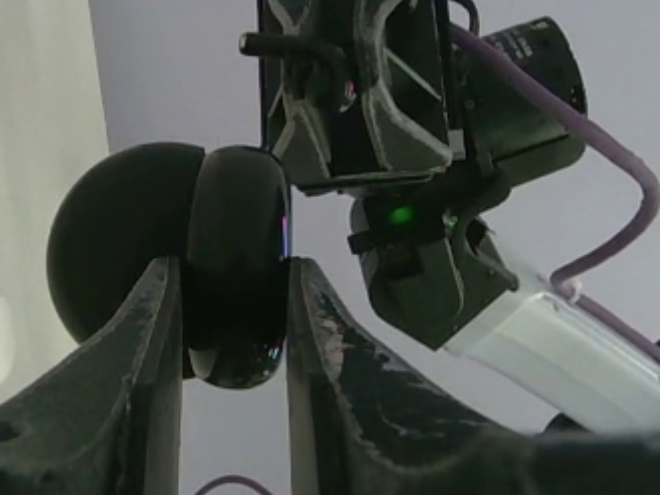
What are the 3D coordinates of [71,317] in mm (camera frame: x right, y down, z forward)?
(-52, 14, 154)

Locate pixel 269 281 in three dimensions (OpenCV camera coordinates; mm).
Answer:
(-11, 6, 136)

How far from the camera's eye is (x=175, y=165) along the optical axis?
15.5 centimetres

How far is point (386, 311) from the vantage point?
402 millimetres

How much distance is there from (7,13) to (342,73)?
1.093 feet

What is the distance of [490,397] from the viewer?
0.914 m

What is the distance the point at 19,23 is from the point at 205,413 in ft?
1.807

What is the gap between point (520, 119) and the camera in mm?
353

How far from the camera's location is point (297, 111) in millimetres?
214

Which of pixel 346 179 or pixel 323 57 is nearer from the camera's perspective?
pixel 323 57

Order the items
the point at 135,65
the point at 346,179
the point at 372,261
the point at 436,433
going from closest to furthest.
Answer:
the point at 436,433 → the point at 346,179 → the point at 372,261 → the point at 135,65

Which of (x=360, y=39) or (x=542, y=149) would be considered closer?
(x=360, y=39)

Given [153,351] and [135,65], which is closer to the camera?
[153,351]

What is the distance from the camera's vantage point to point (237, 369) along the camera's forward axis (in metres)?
0.142

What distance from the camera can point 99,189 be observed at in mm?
154

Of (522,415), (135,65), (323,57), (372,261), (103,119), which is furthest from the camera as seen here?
(522,415)

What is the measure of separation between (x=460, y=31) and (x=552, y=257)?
574 mm

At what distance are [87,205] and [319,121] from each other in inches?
3.30

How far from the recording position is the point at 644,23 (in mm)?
788

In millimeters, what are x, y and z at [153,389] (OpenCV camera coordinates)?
(-20, 16, 88)

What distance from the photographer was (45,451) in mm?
65

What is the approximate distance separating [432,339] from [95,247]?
0.915ft

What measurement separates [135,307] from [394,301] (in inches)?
11.47
